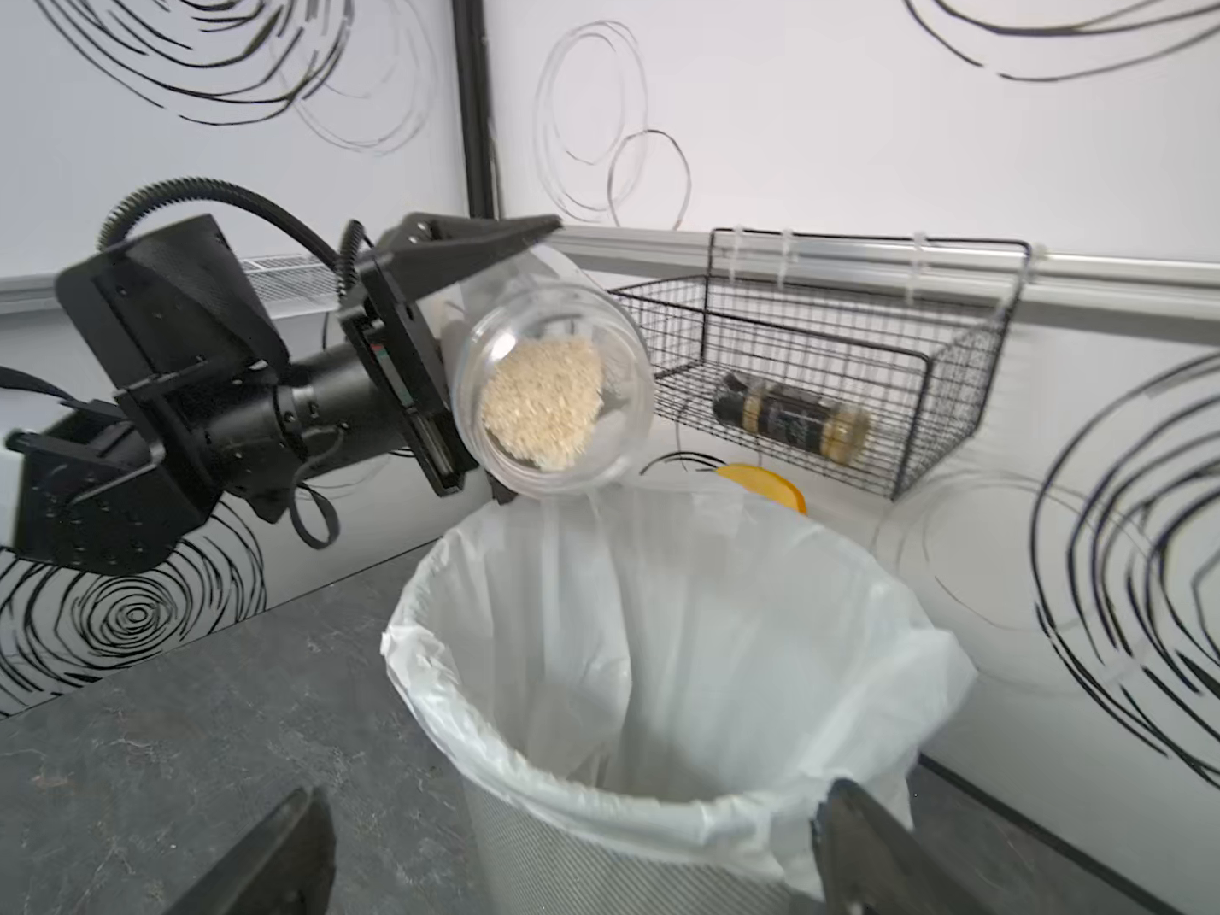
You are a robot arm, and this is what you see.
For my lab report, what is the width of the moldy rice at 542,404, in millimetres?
Approximately 44 millimetres
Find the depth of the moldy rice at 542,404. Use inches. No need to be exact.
Approximately 9 inches
